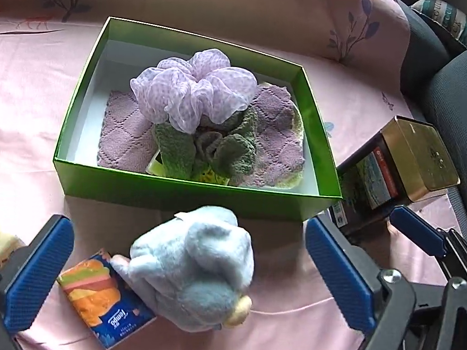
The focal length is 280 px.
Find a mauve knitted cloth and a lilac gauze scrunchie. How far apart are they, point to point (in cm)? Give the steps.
Mauve knitted cloth: pixel (127, 147), depth ~ 28.2 cm
Lilac gauze scrunchie: pixel (177, 90), depth ~ 21.8 cm
Difference in the image plane ~ 7.3 cm
Depth difference = 28.2 - 21.8 = 6.4 cm
Straight-line distance = sqrt(difference in the image plane**2 + depth difference**2) = sqrt(7.3**2 + 6.4**2) = 9.7 cm
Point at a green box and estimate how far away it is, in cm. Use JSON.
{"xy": [127, 47], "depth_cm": 34.1}
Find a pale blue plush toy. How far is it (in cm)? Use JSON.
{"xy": [190, 268], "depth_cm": 17.4}
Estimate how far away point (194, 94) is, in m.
0.222
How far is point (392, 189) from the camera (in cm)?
23.4
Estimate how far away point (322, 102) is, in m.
0.452
